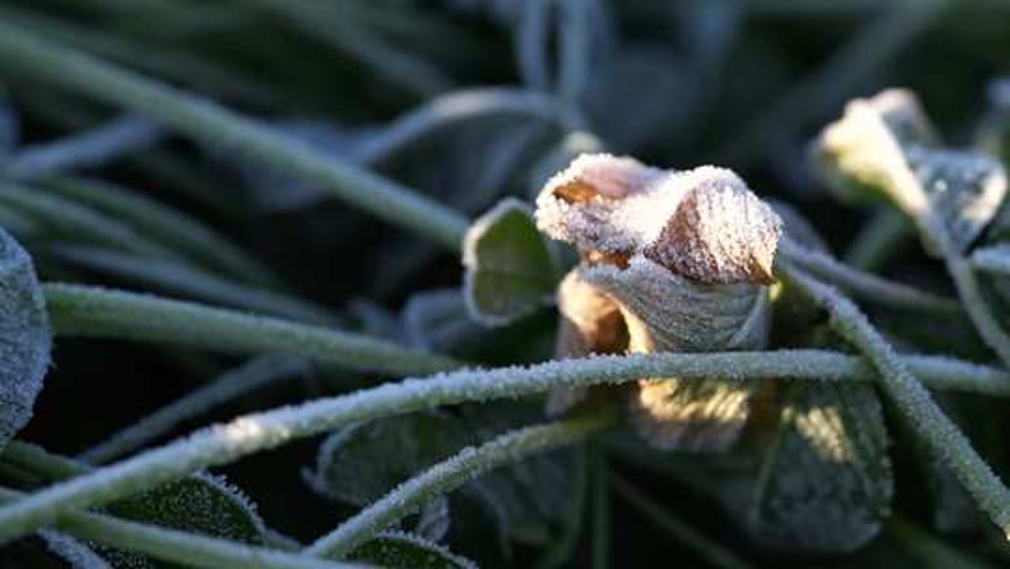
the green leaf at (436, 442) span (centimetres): 2.0
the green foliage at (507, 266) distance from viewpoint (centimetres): 17.3
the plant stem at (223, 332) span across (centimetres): 0.3
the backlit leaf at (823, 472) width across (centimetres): 1.0
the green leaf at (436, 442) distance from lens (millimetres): 174
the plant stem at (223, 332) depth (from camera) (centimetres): 16.7
